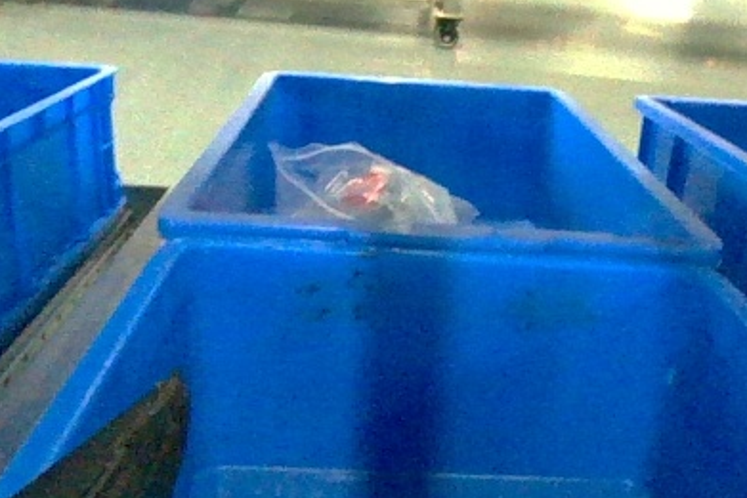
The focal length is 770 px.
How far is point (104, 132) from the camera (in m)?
0.84
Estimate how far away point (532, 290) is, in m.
0.45
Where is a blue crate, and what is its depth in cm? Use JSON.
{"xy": [518, 153], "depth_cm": 91.0}
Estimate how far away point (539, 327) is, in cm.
46.0
